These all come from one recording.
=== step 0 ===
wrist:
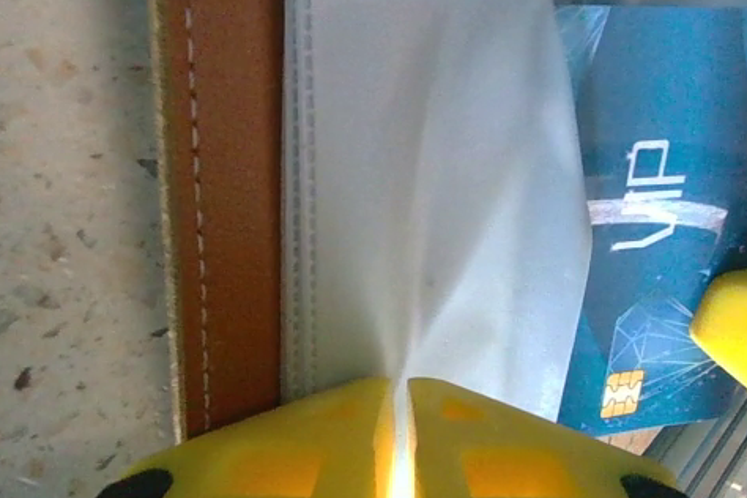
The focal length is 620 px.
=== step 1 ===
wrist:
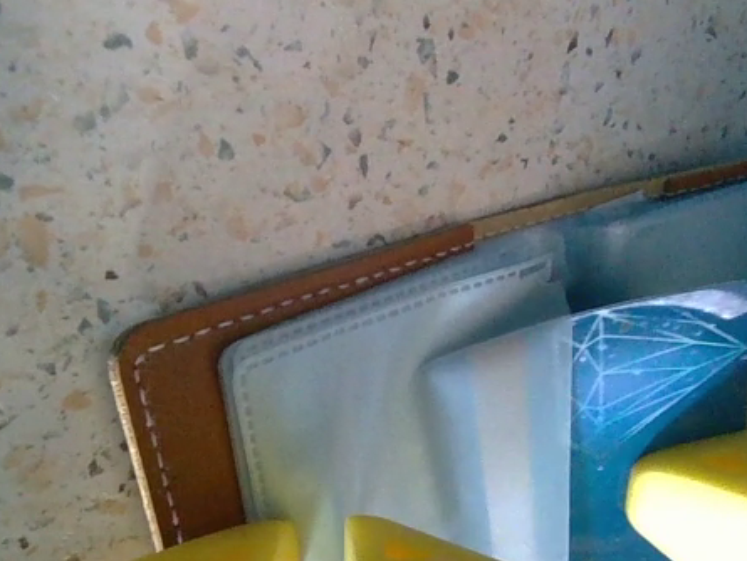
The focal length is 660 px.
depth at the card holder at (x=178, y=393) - 8 centimetres
